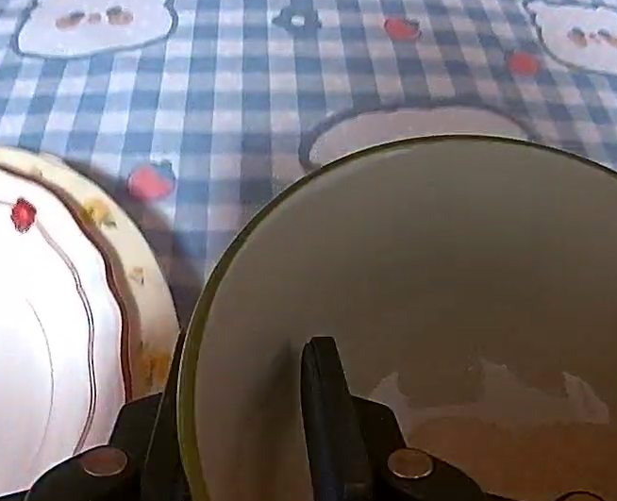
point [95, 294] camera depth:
7.0 inches
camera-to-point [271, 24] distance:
12.9 inches
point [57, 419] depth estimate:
6.7 inches
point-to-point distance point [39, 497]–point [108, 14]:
12.9 inches
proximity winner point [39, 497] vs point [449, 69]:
point [39, 497]
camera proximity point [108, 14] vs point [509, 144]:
point [509, 144]
